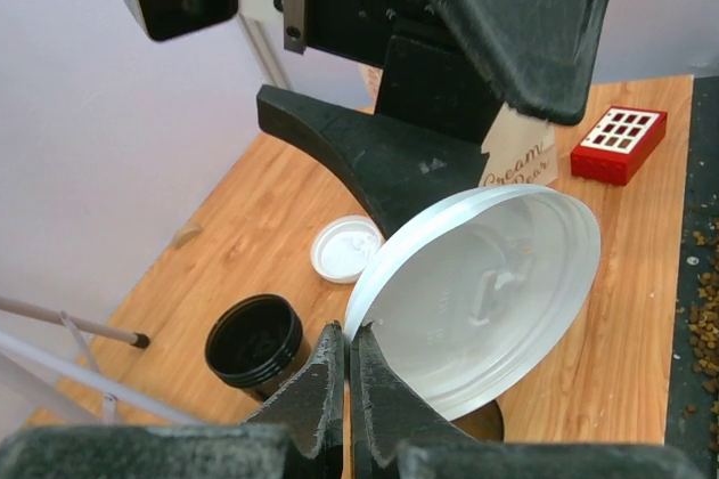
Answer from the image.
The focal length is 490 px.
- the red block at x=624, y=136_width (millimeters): 70
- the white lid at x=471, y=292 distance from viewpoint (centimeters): 16.0
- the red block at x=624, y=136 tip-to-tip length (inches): 4.1
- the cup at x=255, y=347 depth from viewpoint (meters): 0.493
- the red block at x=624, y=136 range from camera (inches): 21.6
